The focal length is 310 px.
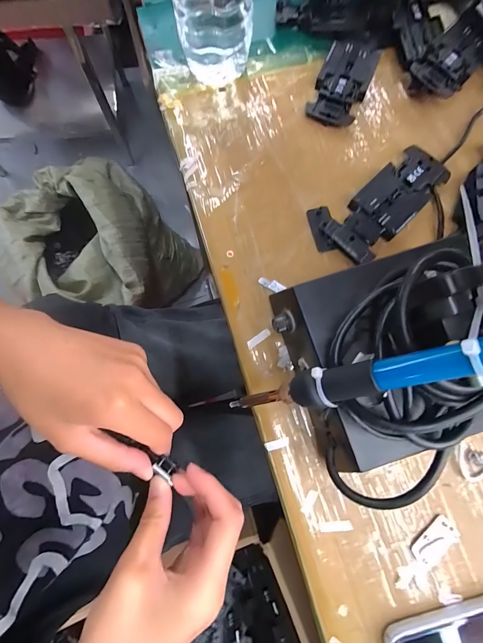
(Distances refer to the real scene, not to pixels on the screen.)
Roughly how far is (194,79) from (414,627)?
0.473 meters

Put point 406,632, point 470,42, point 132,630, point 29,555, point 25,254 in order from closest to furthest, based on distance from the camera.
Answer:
point 132,630 < point 406,632 < point 29,555 < point 470,42 < point 25,254

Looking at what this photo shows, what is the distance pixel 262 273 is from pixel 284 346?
0.211 ft

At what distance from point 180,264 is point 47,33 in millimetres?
901

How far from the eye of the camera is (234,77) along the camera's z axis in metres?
0.295

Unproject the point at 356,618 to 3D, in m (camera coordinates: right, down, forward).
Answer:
(0.079, 0.204, 0.209)

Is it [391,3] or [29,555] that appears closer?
[29,555]

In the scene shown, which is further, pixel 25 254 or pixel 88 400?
pixel 25 254

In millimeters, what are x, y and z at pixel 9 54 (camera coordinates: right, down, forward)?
(-762, -880, 1004)

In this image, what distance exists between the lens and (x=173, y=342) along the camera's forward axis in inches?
16.55

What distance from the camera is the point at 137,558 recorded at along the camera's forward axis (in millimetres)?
168

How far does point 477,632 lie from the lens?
197 mm

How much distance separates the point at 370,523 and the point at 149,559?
0.500ft

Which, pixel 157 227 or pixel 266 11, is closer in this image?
pixel 266 11

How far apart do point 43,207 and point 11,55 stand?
71.7 centimetres

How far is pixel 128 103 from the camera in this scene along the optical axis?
4.458 ft

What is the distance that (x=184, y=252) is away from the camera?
98.9 cm

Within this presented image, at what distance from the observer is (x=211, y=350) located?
41.0 cm

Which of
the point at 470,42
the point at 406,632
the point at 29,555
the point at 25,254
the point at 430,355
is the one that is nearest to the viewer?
the point at 430,355

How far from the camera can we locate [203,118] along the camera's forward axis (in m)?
0.287

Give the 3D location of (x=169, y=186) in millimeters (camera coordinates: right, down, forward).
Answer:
(-266, -496, 1123)

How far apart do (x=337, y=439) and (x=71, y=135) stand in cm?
125.7

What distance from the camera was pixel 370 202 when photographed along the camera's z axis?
0.840ft
